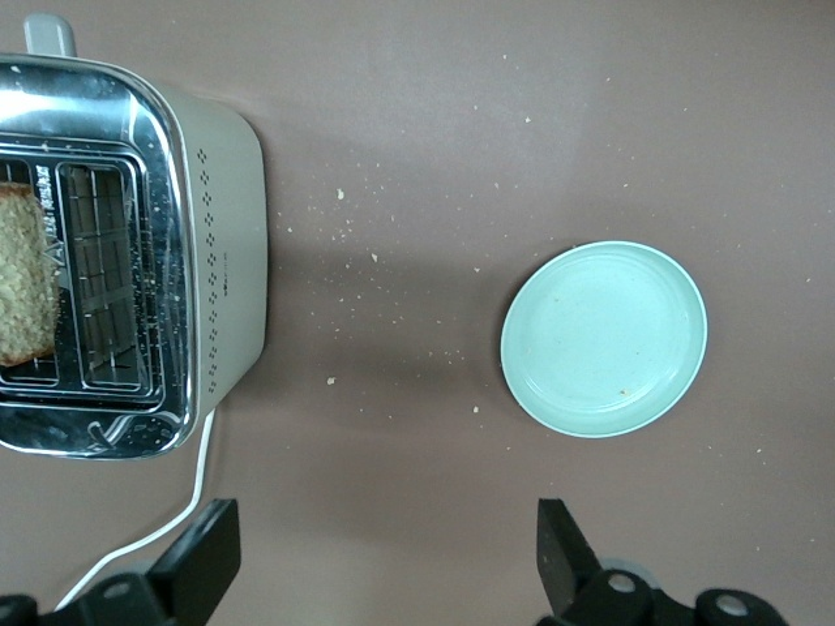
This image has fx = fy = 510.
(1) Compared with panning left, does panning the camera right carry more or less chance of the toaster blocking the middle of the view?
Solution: Less.
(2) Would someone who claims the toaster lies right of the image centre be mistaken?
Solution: Yes.
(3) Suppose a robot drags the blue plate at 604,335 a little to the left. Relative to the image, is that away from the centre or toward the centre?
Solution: Toward the centre.
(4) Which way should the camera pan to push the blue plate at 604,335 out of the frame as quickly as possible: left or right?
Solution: Left.
